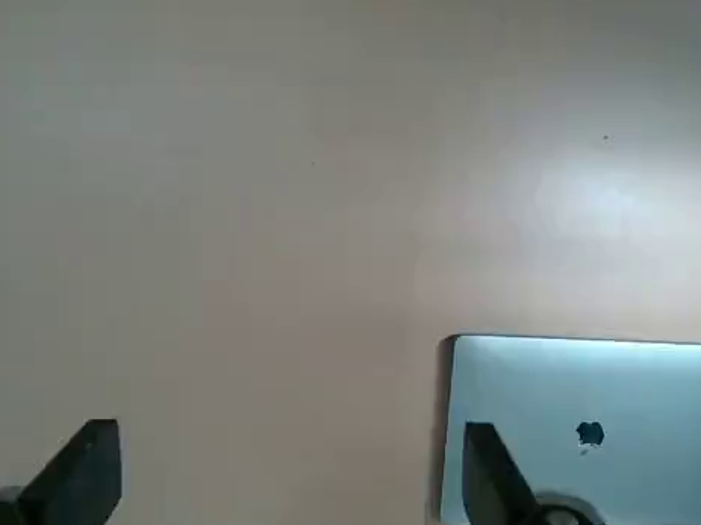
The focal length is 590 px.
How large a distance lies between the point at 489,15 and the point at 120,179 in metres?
0.400

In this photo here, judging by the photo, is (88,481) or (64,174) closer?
(88,481)

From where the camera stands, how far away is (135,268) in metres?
0.587

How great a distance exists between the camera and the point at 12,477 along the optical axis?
609 mm

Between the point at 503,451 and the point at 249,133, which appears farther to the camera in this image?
the point at 249,133

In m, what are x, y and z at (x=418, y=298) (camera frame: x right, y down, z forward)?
(0.069, 0.037, 0.610)

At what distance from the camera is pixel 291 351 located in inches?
23.97

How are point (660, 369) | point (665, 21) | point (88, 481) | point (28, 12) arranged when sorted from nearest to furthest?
point (88, 481), point (28, 12), point (665, 21), point (660, 369)

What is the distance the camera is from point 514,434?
62.8 centimetres

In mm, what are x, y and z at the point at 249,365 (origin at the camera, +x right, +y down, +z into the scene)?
(-105, 106, 608)

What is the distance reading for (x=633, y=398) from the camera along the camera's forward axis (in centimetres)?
63.1

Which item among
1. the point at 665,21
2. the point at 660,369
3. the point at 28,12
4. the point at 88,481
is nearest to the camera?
the point at 88,481

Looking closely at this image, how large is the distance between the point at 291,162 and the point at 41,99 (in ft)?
0.833

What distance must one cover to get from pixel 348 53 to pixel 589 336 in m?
0.383

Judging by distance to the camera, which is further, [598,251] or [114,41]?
[598,251]

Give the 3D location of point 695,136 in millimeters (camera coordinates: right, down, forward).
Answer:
(352, -129, 604)

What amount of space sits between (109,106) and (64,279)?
0.180 metres

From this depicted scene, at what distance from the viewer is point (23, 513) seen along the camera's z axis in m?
0.103

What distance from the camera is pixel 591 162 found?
60.1 centimetres

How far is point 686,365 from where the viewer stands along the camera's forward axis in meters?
0.630

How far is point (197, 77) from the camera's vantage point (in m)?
0.565

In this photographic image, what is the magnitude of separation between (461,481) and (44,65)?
0.599m

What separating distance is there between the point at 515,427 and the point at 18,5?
0.655 m
